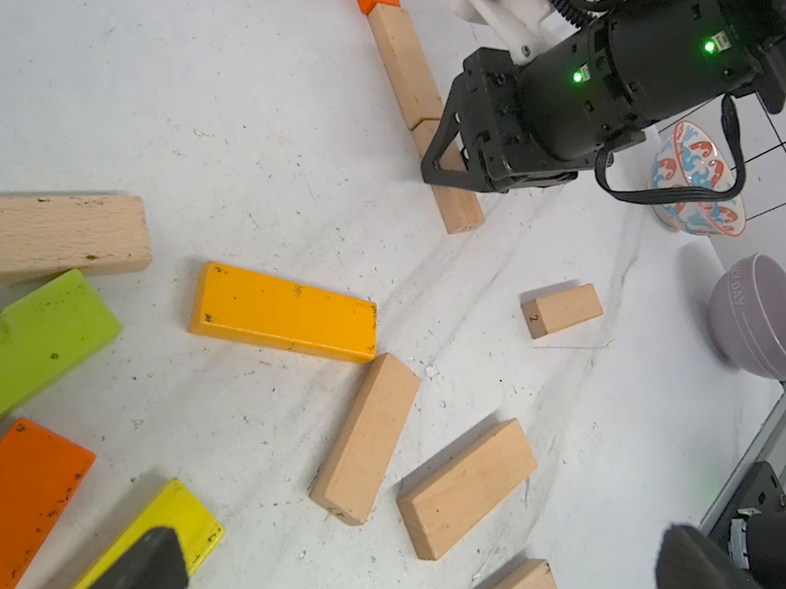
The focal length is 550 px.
Operator: Checking: how far is the yellow block at (258, 310) from my camera right now? I need it in cm.
Robot: 25 centimetres
Operator: From the image, estimate how long the yellow block at (258, 310) really is. I need it in cm.
Robot: 9 centimetres
Operator: is the yellow block at (258, 310) thinner than 1.5 centimetres across
Robot: No
